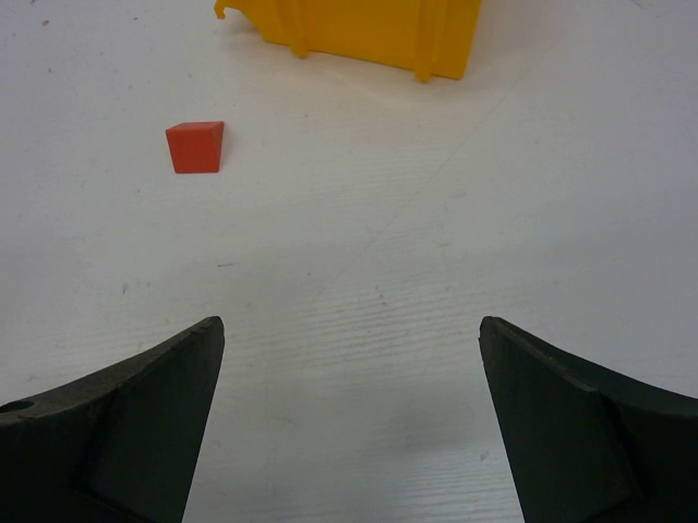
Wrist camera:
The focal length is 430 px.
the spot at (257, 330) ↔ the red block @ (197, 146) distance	0.125 m.
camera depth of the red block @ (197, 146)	0.272 m.
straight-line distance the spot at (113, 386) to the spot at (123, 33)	0.334 m.
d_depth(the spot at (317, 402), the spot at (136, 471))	0.140 m.
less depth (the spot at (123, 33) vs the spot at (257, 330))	The spot at (257, 330).
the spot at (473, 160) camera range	0.268 m.
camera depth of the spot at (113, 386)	0.087 m.
